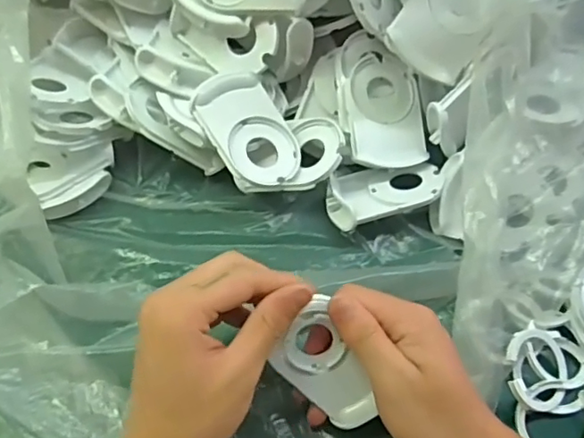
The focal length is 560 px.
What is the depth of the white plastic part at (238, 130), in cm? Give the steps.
Edge pixels: (212, 76), (282, 183)
Physical size ≈ 9.0 cm
Size in the image = √((282 − 212)² + (183 − 76)²) = 128 px
Depth = focal length × physical size / size in the image = 560 × 9.0 / 128 = 39.4 cm
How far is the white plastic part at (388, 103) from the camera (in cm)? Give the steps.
Edge pixels: (375, 52), (388, 168)
Physical size ≈ 8.5 cm
Size in the image = √((388 − 375)² + (168 − 52)²) = 117 px
Depth = focal length × physical size / size in the image = 560 × 8.5 / 117 = 40.7 cm
